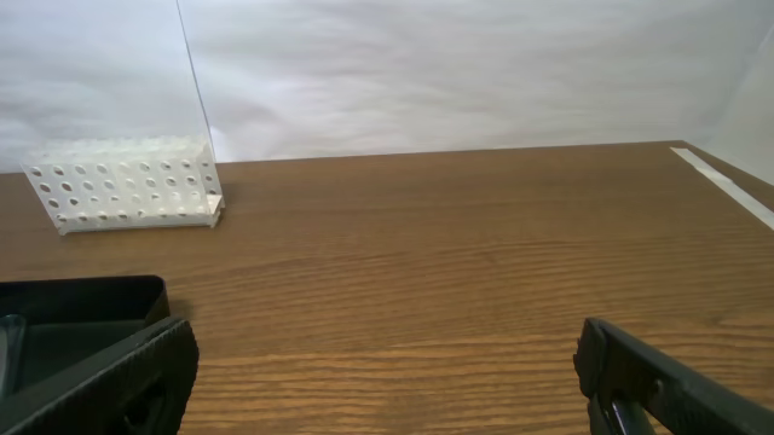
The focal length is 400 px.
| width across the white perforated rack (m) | 0.10 |
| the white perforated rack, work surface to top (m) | 0.09 |
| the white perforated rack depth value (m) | 0.43 |
